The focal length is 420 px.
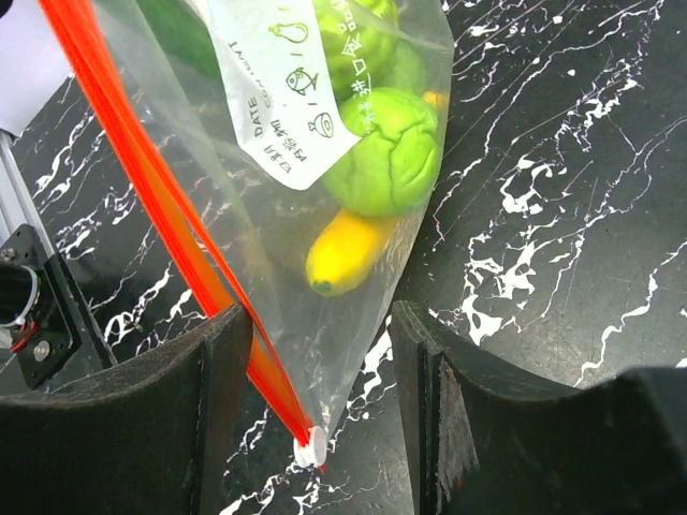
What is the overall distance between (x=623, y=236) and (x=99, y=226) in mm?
466

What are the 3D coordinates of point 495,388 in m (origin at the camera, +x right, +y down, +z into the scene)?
(0.025, 0.021, 0.068)

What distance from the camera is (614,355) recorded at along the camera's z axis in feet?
0.760

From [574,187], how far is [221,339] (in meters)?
0.246

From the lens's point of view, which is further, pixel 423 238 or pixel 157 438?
pixel 423 238

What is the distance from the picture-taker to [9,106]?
0.582 metres

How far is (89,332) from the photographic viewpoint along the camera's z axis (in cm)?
40.1

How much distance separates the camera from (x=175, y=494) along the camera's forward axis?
7.9 centimetres

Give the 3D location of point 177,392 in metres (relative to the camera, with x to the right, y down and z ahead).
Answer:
(-0.031, 0.025, 0.079)

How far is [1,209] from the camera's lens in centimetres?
53.5

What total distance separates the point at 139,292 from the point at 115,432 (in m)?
0.370

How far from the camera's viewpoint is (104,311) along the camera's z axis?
0.401 metres

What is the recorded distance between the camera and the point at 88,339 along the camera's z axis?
0.399m

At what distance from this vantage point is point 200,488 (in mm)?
92

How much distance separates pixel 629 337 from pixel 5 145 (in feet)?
2.458

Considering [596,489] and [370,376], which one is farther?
[370,376]

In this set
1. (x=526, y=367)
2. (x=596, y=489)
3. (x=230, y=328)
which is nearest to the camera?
(x=596, y=489)

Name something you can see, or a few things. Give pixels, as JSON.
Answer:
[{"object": "yellow banana", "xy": [346, 253]}, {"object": "red zip strip", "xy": [150, 182]}, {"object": "white slider", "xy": [311, 446]}]
